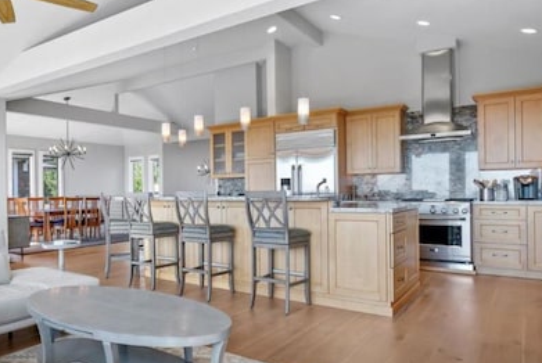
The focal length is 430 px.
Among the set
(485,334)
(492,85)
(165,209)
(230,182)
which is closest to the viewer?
(485,334)

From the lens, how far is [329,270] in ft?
13.7

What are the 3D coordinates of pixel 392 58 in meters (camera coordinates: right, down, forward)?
(1.79, -1.85, 6.91)

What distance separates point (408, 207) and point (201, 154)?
7487mm

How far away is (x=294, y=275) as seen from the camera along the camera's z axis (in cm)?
420

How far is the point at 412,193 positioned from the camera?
674cm

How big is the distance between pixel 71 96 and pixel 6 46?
3547mm

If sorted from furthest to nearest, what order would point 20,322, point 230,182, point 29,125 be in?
1. point 29,125
2. point 230,182
3. point 20,322

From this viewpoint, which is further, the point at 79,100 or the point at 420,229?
the point at 79,100

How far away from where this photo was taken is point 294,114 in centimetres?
711

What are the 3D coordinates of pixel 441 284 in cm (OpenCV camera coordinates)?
(187, 116, 518)

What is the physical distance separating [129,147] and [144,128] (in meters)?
2.98

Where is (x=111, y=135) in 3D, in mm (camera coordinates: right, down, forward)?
(-4559, -1327, 11831)

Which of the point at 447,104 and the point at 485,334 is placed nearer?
the point at 485,334

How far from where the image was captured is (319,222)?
168 inches

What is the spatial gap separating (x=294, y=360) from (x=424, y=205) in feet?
12.7

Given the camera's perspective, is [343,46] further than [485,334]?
Yes

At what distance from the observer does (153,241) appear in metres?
4.71

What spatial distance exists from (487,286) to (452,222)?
96cm

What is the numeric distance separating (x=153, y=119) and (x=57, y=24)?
5634 mm

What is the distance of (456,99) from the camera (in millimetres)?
6533

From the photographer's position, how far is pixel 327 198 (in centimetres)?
434

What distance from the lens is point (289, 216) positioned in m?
4.42
